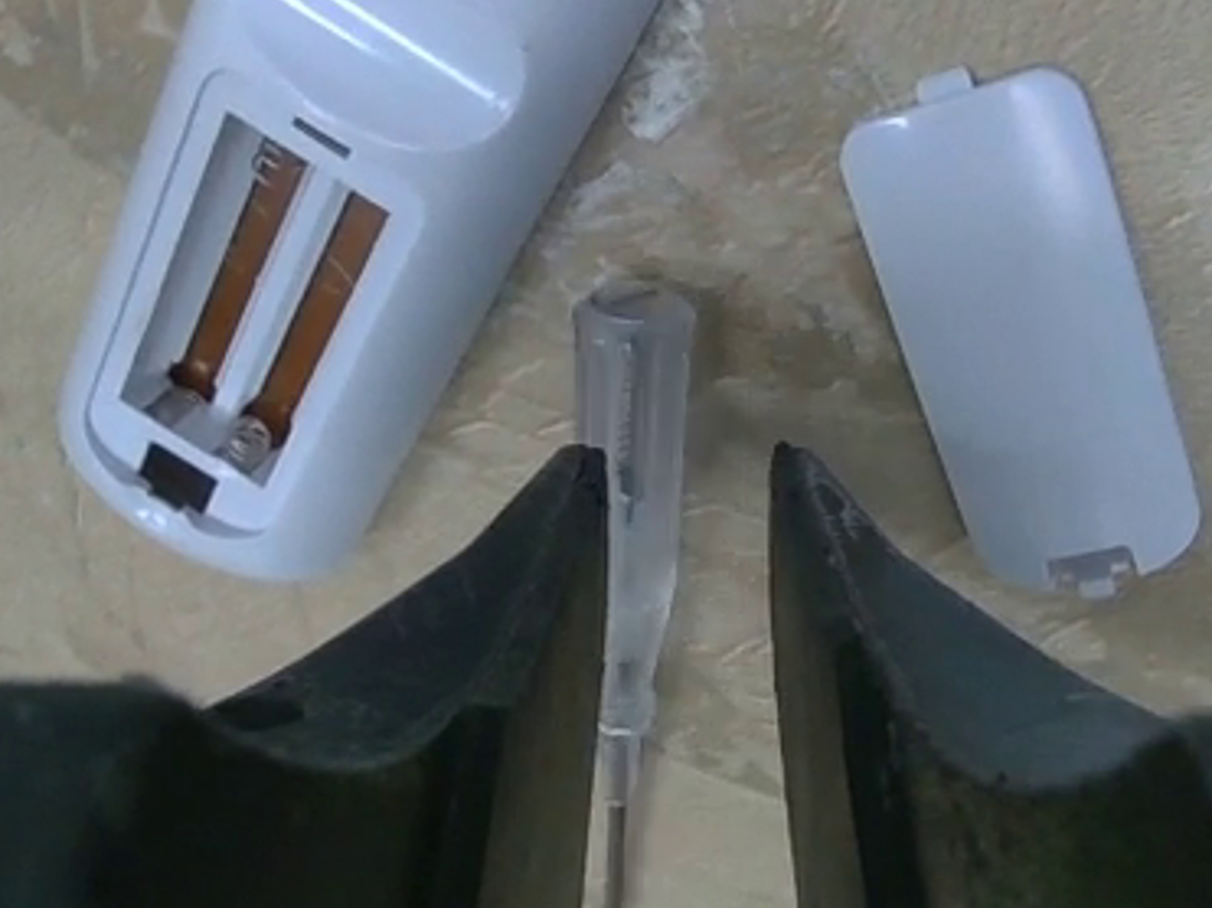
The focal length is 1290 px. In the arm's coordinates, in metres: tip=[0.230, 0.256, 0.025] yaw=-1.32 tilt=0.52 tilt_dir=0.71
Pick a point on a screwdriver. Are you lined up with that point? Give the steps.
Screwdriver: pixel (638, 331)
Spot straight below the gripper: (717, 409)
Gap right in the picture ~ -0.008 m
Gap up in the picture ~ 0.013 m
Picture right, in the arm's axes = (cos(yaw), sin(yaw)) = (cos(-1.32), sin(-1.32)) = (0.248, -0.969)
Picture up, in the arm's axes = (-sin(yaw), cos(yaw)) = (0.969, 0.248)
Move = gap right * picture right + gap up * picture up = -0.008 * (0.248, -0.969) + 0.013 * (0.969, 0.248) = (0.011, 0.011) m
New position = tip + move = (0.230, 0.256) + (0.011, 0.011) = (0.241, 0.267) m
Length of the move = sqrt(0.011**2 + 0.011**2) = 0.016 m
Lined up (within 0.02 m)? 0.016 < 0.02, so yes
